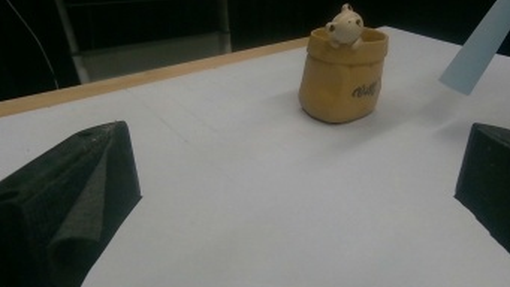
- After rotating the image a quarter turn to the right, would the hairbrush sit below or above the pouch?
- below
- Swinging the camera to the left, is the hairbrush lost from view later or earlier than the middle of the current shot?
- earlier
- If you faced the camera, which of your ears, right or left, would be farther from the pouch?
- right
